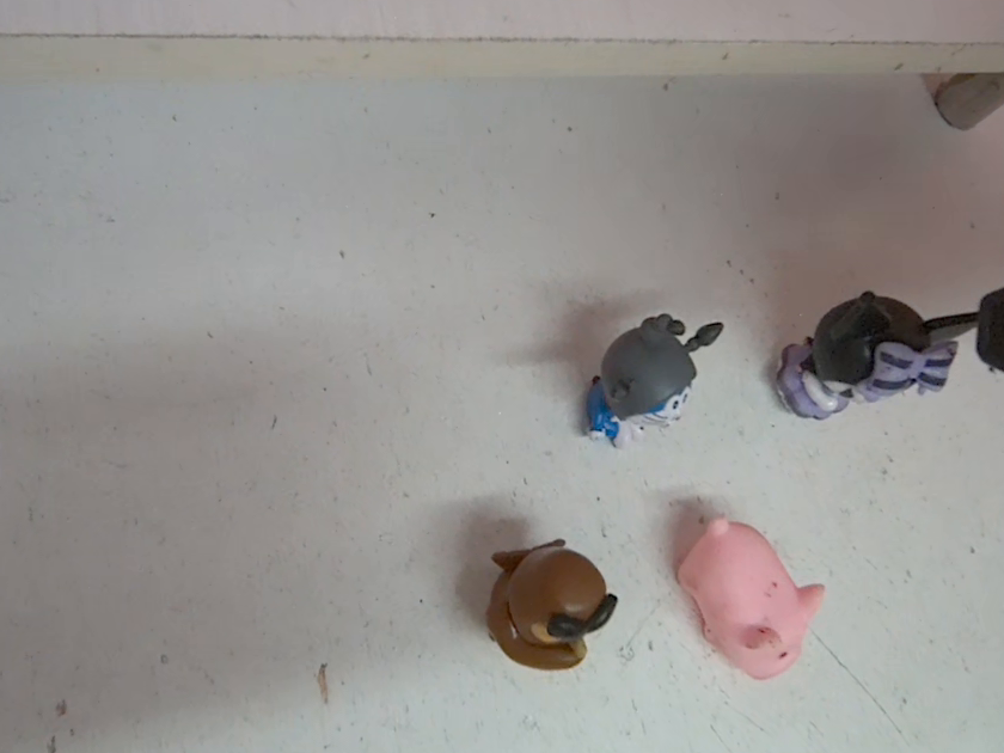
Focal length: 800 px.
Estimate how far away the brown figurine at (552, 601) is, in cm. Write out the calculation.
Actual size ≈ 3.3 cm
Endpoints: (552, 542), (552, 669)
Size in pixels = 669 - 542 = 127 px
Depth = focal length × actual size / size in pixels = 800 × 3.3 / 127 = 20.8 cm
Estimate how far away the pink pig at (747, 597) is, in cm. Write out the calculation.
Actual size ≈ 3.2 cm
Endpoints: (710, 641), (779, 561)
Size in pixels = √((779 - 710)² + (641 - 561)²) = 106 px
Depth = focal length × actual size / size in pixels = 800 × 3.2 / 106 = 24.2 cm
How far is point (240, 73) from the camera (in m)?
0.21
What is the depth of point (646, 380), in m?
0.24
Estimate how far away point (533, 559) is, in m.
0.22
